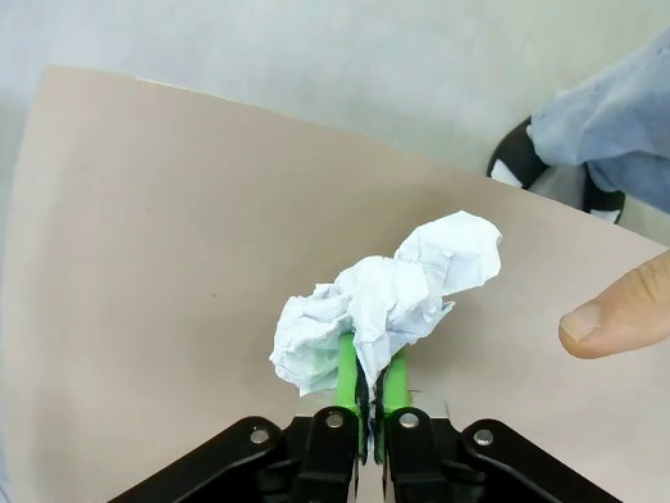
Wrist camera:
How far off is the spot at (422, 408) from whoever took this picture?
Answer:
~11.5 cm.
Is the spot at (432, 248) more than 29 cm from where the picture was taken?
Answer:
No.
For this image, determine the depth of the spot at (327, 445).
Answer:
~9.6 cm.
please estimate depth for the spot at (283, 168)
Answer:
~15.9 cm.
